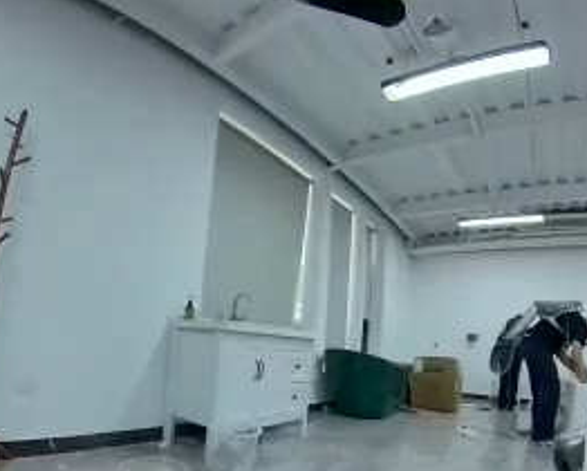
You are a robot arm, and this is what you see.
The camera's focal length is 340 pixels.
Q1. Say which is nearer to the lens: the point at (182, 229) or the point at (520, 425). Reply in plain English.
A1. The nearer one is the point at (182, 229).

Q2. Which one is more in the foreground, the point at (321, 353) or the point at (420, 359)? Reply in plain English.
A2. The point at (321, 353) is the nearer one.

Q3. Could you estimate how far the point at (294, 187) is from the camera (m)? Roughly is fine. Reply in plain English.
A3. Maybe 3.5m.

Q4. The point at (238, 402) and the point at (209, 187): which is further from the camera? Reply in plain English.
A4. The point at (209, 187), it's more distant.

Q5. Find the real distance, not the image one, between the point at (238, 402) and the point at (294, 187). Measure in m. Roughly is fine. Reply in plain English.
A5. The distance is about 2.3m.

